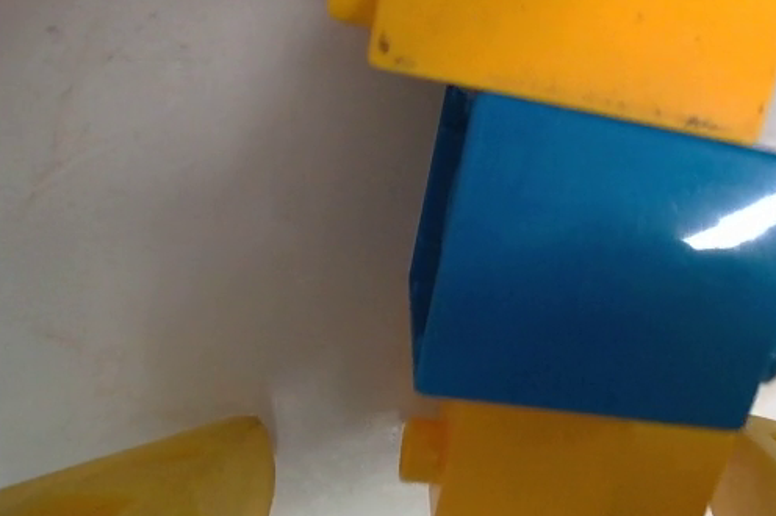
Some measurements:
To centre the orange-yellow lego seen at (562, 502), which direction would be counterproductive to pan, right or left? Left
To centre the orange-yellow lego seen at (562, 502), which direction would be productive to pan, right or left? Right
